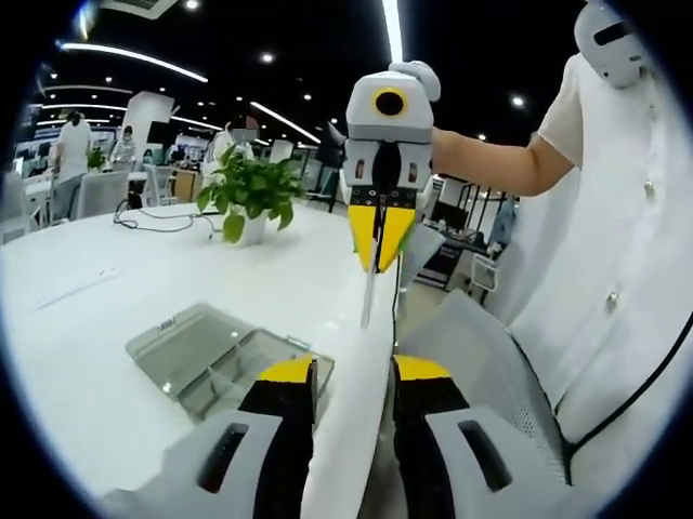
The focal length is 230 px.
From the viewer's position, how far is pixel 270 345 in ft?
0.918

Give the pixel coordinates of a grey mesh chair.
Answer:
[487, 367]

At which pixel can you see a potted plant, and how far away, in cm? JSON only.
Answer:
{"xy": [249, 189], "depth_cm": 60.9}

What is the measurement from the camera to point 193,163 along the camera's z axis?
3.872 m

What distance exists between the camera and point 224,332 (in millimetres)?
277

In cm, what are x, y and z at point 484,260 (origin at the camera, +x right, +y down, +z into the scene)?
(156.3, 1.6, 236.0)

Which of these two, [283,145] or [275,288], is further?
[283,145]

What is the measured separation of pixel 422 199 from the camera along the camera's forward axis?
0.168 m

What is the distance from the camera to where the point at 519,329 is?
19.7 centimetres

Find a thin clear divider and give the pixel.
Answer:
(369, 293)

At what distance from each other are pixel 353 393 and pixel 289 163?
2.222 ft

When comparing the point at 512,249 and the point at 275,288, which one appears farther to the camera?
the point at 512,249

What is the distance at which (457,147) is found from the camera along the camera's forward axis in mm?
260

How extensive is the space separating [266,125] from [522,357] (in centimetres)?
583.5

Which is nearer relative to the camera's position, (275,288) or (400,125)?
(400,125)

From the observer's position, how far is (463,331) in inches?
10.92

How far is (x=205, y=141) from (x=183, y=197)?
1.528m

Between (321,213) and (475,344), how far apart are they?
1.661 m

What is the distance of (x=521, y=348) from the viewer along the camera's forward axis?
7.10 inches

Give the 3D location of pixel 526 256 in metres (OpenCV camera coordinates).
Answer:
(1.795, -0.019, 1.836)
